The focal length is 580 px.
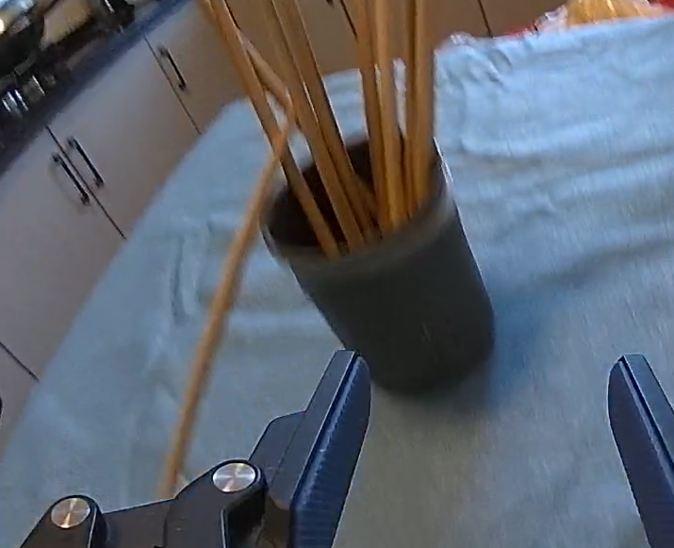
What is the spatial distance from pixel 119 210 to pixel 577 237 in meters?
1.144

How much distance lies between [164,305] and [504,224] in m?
0.256

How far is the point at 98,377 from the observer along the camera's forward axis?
0.402 meters

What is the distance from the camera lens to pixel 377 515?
24.1 centimetres

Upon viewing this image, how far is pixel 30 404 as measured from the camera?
16.37 inches

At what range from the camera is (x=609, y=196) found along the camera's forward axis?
305mm

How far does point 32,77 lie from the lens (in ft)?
4.130

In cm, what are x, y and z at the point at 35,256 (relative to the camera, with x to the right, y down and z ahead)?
(-60.8, -1.9, 104.3)

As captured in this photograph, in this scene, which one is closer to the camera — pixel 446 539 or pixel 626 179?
pixel 446 539

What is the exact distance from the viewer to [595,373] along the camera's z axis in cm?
23.7

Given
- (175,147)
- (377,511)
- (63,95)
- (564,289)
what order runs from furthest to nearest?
(175,147)
(63,95)
(564,289)
(377,511)

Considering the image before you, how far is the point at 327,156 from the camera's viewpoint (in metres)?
0.245

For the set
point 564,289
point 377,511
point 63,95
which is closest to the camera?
point 377,511

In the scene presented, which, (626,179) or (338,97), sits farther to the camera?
(338,97)

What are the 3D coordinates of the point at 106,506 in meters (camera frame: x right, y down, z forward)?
(-0.146, 0.139, 0.312)

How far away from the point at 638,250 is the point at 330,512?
9.55 inches

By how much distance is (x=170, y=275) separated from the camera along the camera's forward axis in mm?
452

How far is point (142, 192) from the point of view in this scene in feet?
4.307

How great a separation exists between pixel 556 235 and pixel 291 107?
16.3cm

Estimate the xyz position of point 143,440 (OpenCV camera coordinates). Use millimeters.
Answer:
(-124, 103, 337)

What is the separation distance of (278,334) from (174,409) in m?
0.082

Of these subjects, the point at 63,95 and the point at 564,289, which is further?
the point at 63,95

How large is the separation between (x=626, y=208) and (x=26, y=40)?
139.9 cm
